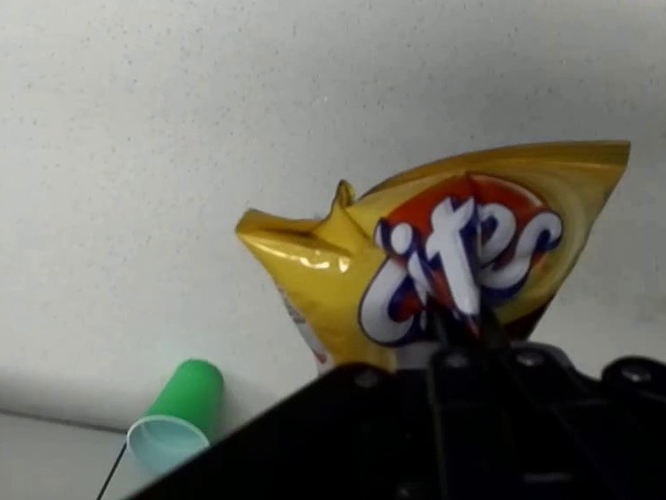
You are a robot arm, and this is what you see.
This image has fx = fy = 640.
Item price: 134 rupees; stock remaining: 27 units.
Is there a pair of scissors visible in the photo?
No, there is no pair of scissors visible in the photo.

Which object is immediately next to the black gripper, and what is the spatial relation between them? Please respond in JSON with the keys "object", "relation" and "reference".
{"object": "yellow snack packet", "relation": "next to", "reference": "black gripper"}

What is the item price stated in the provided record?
The stated item price is 134 rupees.

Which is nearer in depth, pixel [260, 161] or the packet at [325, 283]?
the packet at [325, 283]

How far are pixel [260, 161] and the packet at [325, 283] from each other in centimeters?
48.5 centimetres

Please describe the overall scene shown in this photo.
A black gripper at the lower right is positioned at a shiny yellow snack packet with white lettering on a red-orange emblem. A green cup with a pale interior lies on its side towards the lower left. The background is a light grey, speckled surface.

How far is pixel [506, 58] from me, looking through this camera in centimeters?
56.4 centimetres

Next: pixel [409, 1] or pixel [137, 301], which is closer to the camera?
pixel [409, 1]

